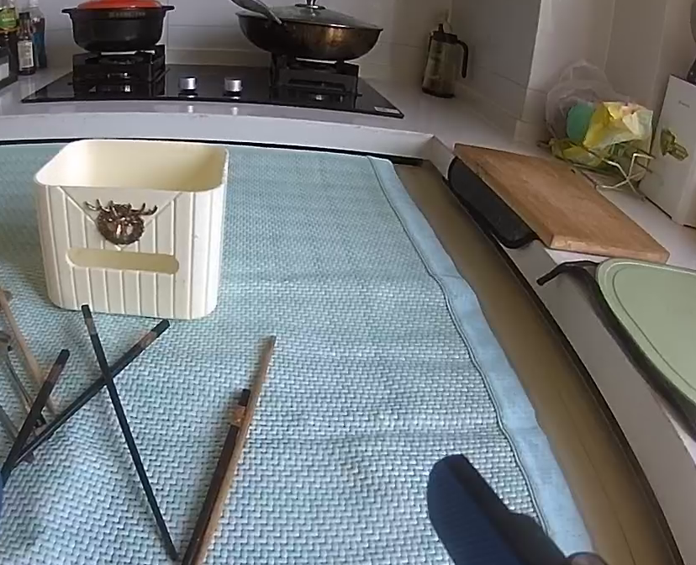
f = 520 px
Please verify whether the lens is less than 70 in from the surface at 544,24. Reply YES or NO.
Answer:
YES
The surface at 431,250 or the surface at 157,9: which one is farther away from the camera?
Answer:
surface at 157,9
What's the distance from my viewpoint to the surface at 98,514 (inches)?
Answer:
10.5
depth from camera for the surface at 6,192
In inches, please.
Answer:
23.9
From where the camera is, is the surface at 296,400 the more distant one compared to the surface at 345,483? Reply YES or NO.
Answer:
YES
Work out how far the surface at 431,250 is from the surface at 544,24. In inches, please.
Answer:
25.2
